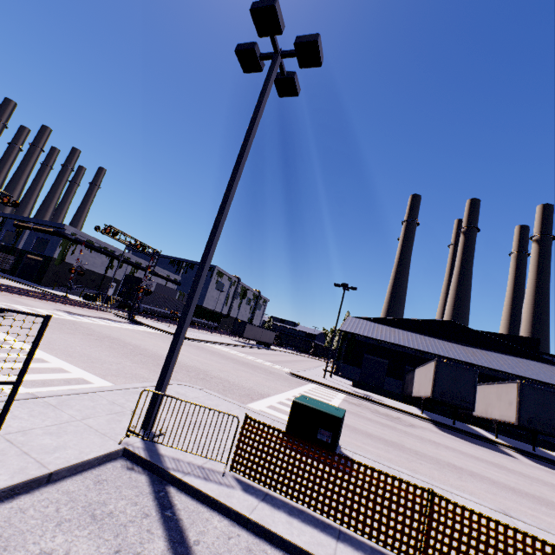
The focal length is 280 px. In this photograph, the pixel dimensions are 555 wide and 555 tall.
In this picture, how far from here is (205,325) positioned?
58594mm

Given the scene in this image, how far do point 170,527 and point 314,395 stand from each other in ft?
50.8

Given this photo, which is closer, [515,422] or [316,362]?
[515,422]

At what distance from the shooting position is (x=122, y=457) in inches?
191

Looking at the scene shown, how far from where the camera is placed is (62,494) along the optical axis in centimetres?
364

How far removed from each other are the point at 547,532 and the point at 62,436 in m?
10.6

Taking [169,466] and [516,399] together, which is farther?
[516,399]

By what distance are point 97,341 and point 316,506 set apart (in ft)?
48.0

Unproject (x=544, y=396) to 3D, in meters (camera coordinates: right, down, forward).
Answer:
(17.19, 7.69, 17.89)

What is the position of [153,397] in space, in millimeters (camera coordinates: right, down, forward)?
(-2573, 2484, 5738)

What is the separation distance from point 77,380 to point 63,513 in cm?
598

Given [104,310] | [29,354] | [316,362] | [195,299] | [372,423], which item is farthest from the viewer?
[316,362]

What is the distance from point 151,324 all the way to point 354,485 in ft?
104

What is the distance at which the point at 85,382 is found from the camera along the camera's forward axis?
8.26 meters

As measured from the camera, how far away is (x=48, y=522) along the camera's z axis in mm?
3176

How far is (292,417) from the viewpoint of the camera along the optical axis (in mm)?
7488

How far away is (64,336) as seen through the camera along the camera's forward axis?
13.6 m

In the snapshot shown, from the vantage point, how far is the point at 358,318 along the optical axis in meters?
37.5

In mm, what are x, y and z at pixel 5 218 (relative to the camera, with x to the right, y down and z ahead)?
(-52781, -11364, 53875)

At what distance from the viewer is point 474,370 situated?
63.1 ft

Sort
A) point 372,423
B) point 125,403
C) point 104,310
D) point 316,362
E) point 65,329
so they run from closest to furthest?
point 125,403, point 372,423, point 65,329, point 104,310, point 316,362

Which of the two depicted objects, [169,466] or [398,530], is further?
[169,466]

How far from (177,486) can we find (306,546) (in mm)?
2140
